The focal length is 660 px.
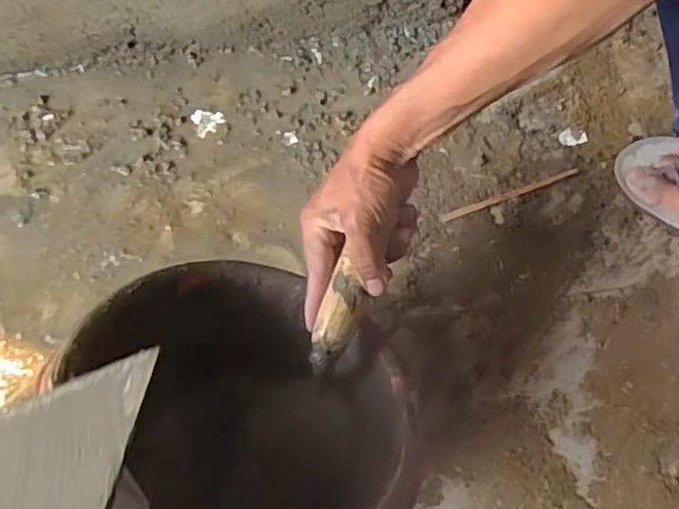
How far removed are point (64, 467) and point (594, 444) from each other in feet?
1.499

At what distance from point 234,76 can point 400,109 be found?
34.9 cm

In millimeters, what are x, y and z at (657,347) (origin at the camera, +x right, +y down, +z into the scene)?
(298, 86, 607)

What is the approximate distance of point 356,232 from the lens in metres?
0.469

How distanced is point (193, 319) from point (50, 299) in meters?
0.196

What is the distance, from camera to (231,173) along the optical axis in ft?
2.313

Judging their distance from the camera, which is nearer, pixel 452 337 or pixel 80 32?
pixel 452 337

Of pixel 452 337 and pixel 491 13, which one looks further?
pixel 452 337

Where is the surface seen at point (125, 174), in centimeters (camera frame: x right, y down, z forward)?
(-22.6, -8.7, 71.0)

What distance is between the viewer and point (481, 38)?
1.295ft

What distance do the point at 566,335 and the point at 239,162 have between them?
0.379 metres

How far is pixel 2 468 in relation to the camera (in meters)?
0.320

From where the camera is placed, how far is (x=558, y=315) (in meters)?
0.629

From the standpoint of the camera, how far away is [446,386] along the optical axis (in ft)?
2.027

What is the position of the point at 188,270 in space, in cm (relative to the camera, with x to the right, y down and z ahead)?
(-11.5, 1.0, 51.9)

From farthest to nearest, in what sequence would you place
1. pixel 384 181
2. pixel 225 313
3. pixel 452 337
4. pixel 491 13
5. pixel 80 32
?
pixel 80 32 → pixel 452 337 → pixel 225 313 → pixel 384 181 → pixel 491 13

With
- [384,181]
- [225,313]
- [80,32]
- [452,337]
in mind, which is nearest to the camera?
[384,181]

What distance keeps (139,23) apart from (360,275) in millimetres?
404

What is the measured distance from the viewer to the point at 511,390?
613 millimetres

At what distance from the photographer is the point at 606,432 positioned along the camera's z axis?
0.590m

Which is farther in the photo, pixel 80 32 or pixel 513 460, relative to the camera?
pixel 80 32

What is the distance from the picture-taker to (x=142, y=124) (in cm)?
72.7
